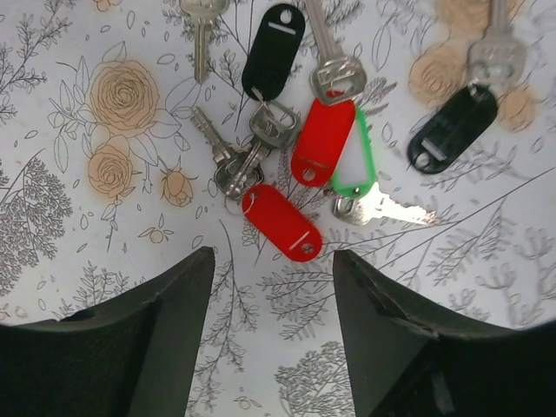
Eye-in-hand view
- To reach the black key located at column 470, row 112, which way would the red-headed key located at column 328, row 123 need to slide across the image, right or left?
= right
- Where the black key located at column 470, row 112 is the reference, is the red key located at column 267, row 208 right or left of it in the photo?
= left
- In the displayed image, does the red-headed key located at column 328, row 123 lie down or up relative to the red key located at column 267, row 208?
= up
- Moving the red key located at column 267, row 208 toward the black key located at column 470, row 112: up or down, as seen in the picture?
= up
